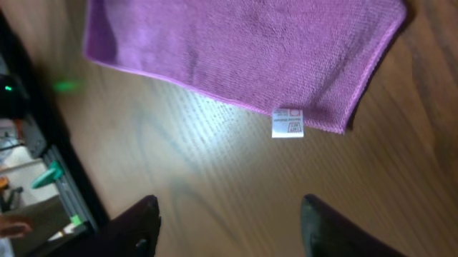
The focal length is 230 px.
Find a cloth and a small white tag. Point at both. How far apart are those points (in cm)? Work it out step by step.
Cloth: pixel (269, 54), depth ≈ 18.3 cm
Small white tag: pixel (287, 117), depth ≈ 15.8 cm
Difference across the image ≈ 5.1 cm
Depth difference = 18.3 - 15.8 = 2.5 cm
Straight-line distance = √(difference across the image² + depth difference²) = √(5.1² + 2.5²) = 5.7 cm
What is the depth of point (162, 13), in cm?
21.9
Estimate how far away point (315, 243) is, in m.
0.08
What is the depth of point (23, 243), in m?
0.31
